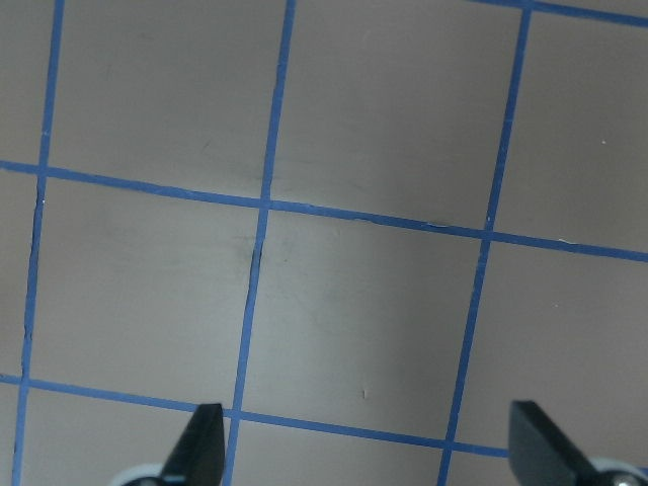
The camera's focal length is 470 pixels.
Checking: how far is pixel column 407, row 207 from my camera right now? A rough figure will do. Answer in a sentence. It's roughly 499 mm from the lens.
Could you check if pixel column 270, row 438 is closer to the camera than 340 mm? No
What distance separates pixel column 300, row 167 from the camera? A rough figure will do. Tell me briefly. Approximately 497 mm.
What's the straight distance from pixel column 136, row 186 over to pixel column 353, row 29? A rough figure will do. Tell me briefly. About 283 mm apart.
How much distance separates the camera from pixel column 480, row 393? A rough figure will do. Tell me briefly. 516 mm from the camera.
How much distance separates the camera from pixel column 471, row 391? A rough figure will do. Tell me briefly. Depth: 516 mm.
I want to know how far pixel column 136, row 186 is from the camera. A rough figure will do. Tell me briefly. Around 502 mm.
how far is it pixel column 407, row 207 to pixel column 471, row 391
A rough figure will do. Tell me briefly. 215 mm or so.
